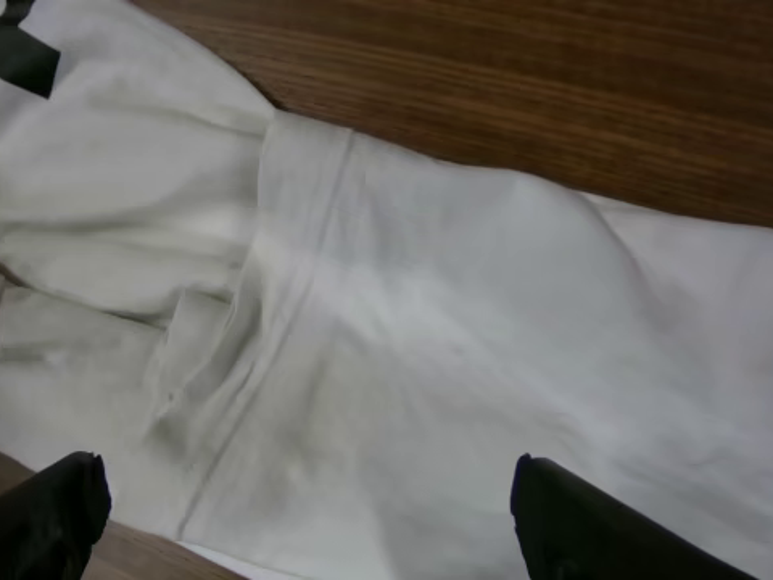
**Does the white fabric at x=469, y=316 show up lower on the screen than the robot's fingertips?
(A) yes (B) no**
(B) no

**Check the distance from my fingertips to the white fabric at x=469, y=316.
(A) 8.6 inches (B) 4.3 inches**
(B) 4.3 inches

